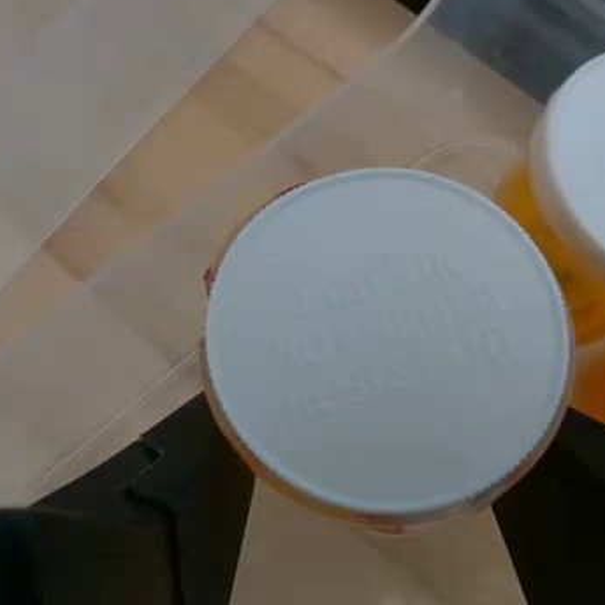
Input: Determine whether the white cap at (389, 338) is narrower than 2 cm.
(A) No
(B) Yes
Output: A
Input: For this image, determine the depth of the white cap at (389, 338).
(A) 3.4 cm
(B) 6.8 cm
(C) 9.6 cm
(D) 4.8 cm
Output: B
